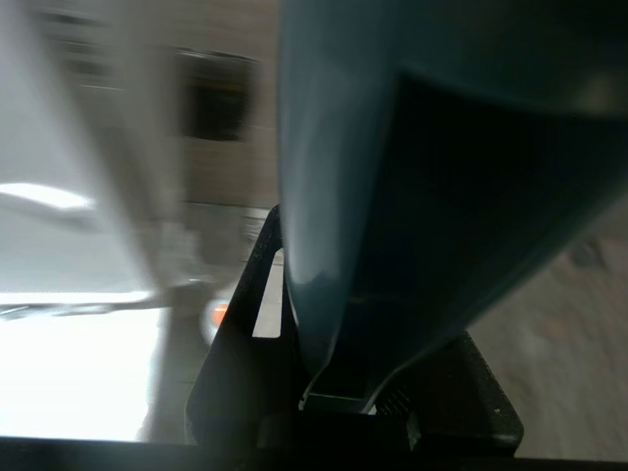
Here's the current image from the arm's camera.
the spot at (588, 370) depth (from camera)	901 mm
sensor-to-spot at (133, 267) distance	306 mm
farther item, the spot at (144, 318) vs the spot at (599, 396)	the spot at (599, 396)
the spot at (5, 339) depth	336 mm
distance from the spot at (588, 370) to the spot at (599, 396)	53 mm
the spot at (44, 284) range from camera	306 mm
